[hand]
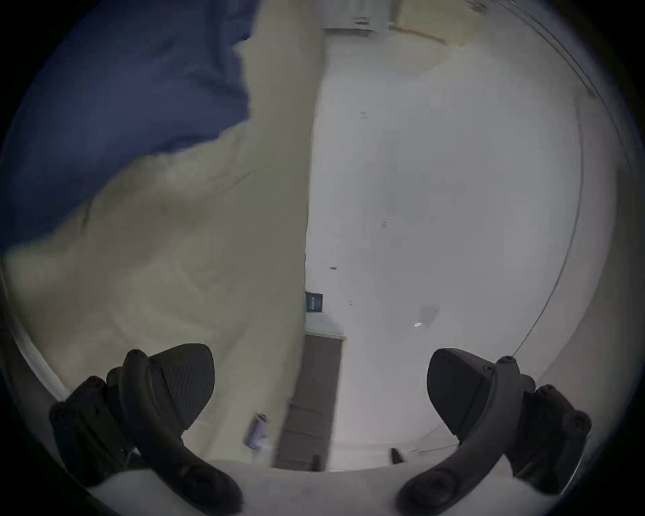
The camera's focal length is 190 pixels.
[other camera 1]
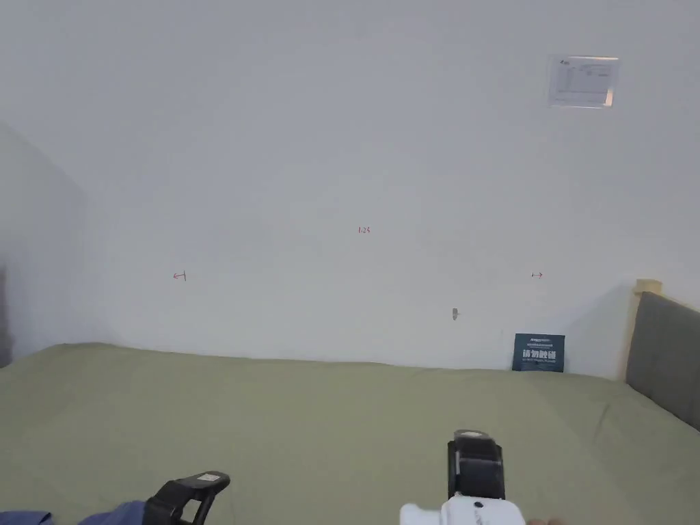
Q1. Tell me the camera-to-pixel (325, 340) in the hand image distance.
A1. 1.39 m.

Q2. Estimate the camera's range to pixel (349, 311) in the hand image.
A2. 1.41 m.

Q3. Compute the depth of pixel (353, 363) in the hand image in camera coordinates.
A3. 1.68 m.

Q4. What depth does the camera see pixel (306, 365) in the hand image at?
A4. 1.14 m.

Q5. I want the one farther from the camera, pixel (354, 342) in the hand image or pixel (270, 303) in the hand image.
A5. Pixel (354, 342) in the hand image.

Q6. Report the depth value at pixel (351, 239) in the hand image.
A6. 1.18 m.

